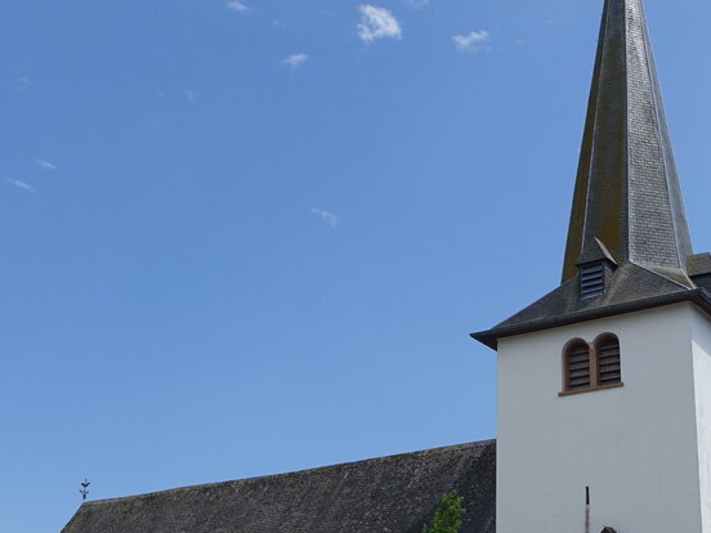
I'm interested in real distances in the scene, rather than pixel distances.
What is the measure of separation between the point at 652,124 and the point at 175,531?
18771 millimetres

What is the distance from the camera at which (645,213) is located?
27.9m

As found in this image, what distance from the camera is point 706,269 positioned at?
27.0 metres

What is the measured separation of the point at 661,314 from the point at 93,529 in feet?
70.4

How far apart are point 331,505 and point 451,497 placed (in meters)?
9.33

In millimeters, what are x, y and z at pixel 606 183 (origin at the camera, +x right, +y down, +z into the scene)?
(6652, -2199, 28816)

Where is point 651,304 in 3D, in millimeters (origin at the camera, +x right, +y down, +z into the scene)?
(6757, 849, 24475)

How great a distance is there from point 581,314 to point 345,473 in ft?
31.8

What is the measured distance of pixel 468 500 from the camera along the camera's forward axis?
27.3m

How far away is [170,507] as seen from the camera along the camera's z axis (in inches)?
1394

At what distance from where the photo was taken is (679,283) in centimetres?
2483

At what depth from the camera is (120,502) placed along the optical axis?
37.5m

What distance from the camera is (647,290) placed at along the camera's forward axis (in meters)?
25.1

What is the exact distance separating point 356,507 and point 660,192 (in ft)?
38.9

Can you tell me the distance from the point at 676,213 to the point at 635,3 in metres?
7.35

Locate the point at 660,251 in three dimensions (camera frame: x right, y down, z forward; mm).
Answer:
(7746, -393, 27333)

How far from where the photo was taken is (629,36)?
31.5 meters

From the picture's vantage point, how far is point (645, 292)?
24962mm
